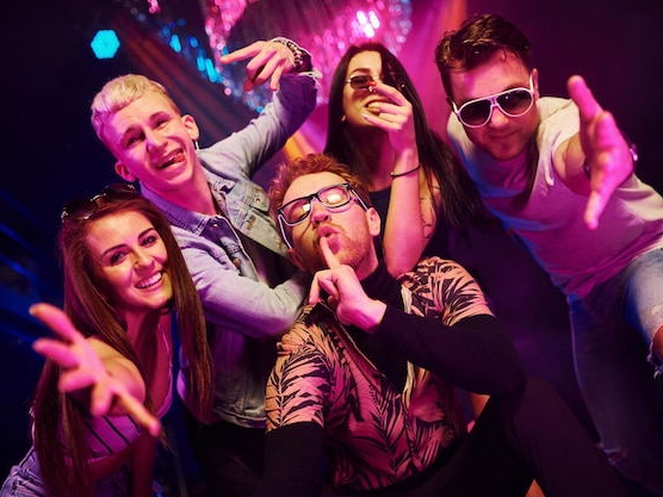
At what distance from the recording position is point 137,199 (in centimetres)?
233

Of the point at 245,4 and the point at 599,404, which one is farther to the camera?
the point at 245,4

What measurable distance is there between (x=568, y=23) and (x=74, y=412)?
3405 mm

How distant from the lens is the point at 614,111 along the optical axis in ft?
12.5

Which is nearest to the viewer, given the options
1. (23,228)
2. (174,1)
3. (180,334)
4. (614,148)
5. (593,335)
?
(614,148)

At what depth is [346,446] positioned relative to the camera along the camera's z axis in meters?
2.31

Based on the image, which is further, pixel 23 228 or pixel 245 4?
pixel 23 228

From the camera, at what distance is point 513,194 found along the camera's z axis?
2732mm

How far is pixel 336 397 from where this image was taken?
221cm

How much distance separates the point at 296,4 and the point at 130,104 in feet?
6.62

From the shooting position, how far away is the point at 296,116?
3033mm

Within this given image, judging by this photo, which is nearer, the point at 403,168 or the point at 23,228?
the point at 403,168

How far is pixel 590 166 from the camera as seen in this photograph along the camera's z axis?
6.56ft

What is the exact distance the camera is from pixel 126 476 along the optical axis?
234 centimetres

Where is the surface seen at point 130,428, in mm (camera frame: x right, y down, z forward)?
(-652, 584, 2114)

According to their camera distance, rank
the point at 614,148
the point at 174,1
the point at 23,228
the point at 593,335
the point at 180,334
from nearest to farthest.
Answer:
the point at 614,148
the point at 180,334
the point at 593,335
the point at 174,1
the point at 23,228

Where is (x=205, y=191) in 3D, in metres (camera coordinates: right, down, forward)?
(-0.51, -0.23, 2.67)

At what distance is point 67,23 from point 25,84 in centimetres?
55

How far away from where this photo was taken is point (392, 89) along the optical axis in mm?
2564

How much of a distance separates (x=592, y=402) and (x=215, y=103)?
288 centimetres

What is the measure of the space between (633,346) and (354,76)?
1.72m

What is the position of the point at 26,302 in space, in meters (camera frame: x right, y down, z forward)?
(-3.00, 0.53, 6.39)

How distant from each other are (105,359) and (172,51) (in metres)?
2.85
